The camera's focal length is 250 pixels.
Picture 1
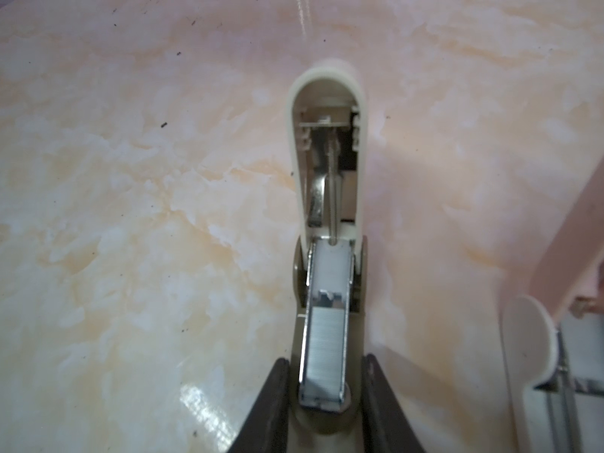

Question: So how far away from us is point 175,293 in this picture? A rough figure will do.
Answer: 0.13 meters

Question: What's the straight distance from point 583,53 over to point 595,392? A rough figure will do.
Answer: 0.18 meters

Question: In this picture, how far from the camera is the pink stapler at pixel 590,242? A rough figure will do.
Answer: 0.06 meters

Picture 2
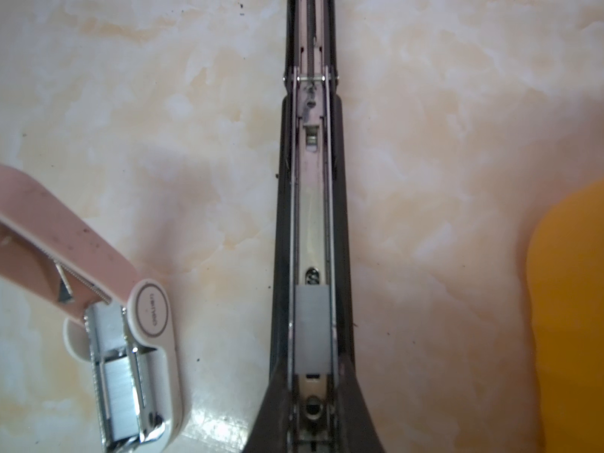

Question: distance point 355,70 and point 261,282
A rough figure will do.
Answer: 0.12 meters

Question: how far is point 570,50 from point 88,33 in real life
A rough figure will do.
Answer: 0.29 meters

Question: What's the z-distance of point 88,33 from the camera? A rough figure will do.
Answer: 0.16 meters

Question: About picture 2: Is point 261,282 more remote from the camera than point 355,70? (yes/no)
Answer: no

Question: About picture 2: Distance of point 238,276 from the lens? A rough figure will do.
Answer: 0.12 meters

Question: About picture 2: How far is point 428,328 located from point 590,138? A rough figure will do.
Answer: 0.13 meters

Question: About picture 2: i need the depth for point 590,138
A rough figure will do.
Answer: 0.13 meters

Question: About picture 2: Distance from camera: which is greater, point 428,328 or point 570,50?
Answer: point 570,50

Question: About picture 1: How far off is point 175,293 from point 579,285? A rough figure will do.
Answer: 0.15 meters

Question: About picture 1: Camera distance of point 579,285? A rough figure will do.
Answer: 0.06 meters

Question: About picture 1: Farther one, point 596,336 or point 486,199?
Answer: point 486,199

